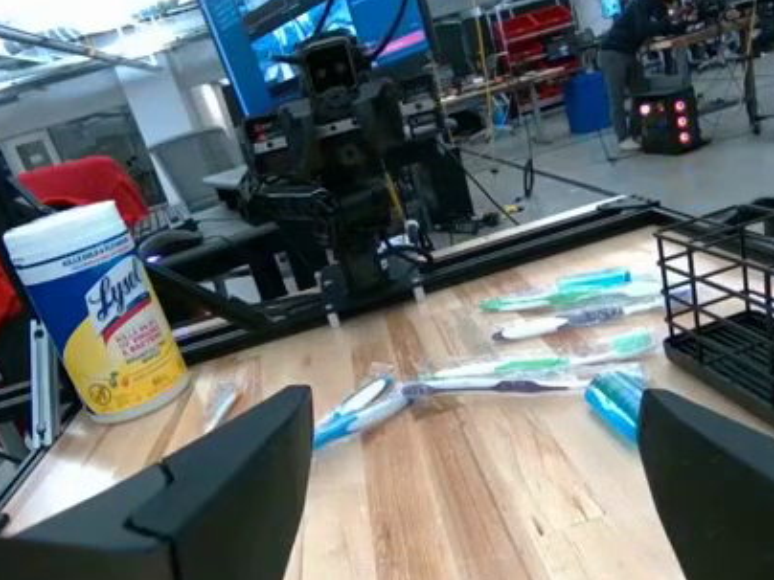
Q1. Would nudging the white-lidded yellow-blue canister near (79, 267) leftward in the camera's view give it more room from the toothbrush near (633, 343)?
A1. yes

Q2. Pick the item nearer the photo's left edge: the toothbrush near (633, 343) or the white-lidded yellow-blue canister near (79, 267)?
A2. the white-lidded yellow-blue canister

